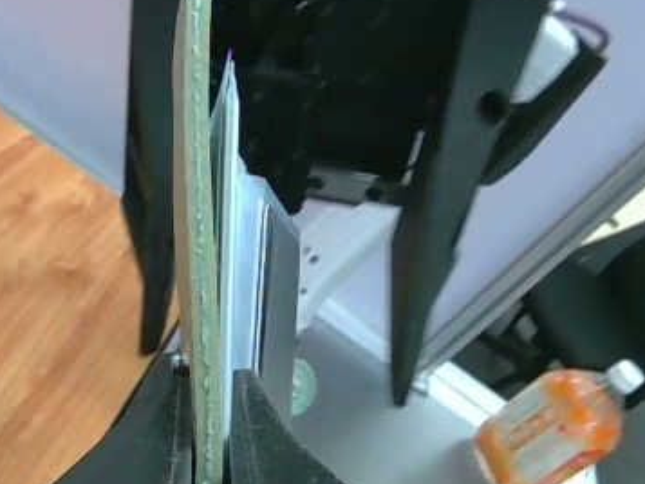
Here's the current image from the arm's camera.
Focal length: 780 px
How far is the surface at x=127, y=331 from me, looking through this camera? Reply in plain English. From where the picture was taken, the surface at x=127, y=331 is about 75 centimeters away.
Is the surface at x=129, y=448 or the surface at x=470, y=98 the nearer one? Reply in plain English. Weighing the surface at x=129, y=448 against the surface at x=470, y=98 for camera distance, the nearer is the surface at x=129, y=448.
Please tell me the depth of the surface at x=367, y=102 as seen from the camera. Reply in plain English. The surface at x=367, y=102 is at a depth of 24 centimeters.
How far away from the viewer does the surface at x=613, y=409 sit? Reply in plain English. Measured from the camera, the surface at x=613, y=409 is 89 centimeters away.
